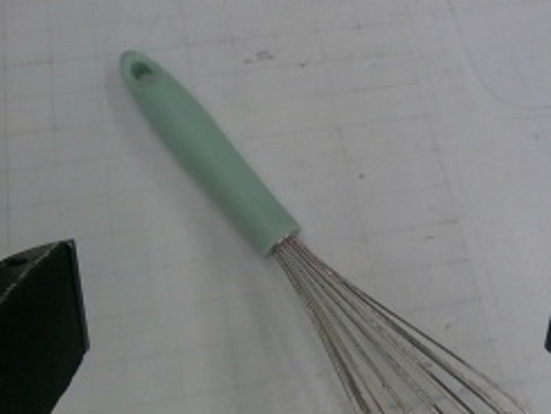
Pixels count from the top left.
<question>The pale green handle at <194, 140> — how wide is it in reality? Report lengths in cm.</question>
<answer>2 cm</answer>
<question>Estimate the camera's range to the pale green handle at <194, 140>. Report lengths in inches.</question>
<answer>9 in</answer>
